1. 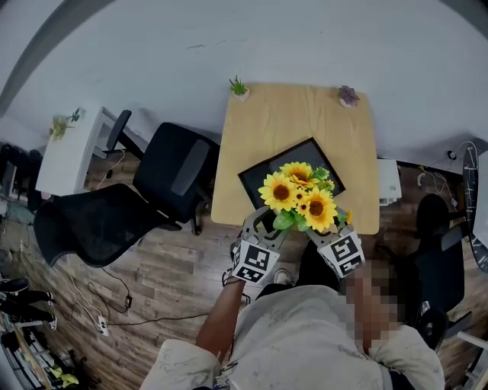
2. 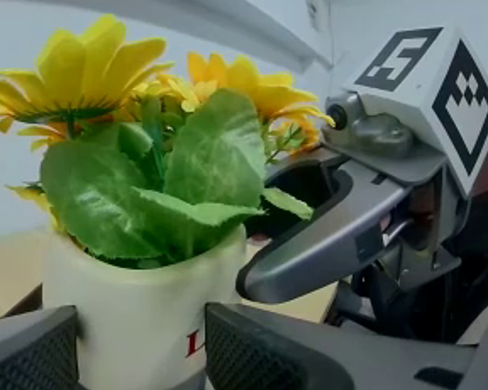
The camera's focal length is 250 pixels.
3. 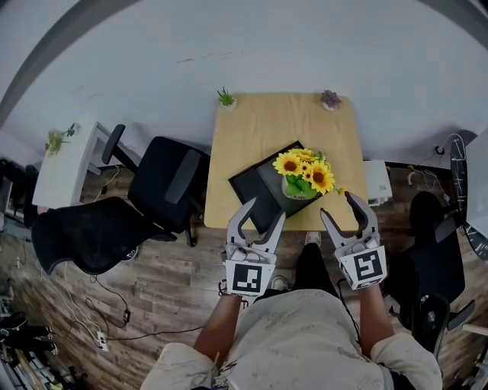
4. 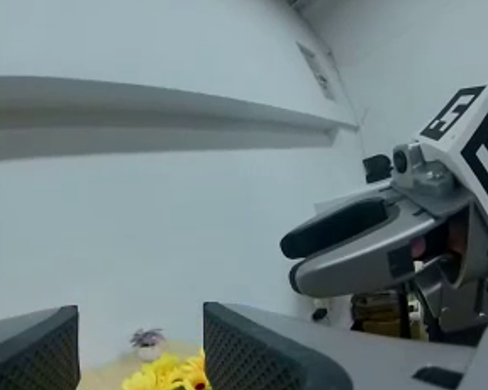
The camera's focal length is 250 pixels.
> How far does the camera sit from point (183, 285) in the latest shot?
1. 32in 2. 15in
1. 32in
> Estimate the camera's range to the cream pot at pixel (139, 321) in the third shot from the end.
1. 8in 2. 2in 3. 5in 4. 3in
4. 3in
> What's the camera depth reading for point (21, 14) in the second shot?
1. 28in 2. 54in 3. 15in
3. 15in
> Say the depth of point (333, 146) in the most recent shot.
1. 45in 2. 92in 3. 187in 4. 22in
2. 92in
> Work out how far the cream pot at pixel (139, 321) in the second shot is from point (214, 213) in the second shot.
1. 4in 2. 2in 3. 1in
2. 2in
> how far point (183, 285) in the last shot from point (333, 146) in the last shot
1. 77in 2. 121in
1. 77in
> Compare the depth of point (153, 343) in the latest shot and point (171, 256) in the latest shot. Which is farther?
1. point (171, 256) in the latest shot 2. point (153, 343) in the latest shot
1. point (171, 256) in the latest shot
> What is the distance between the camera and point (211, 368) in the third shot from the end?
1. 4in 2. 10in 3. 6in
1. 4in
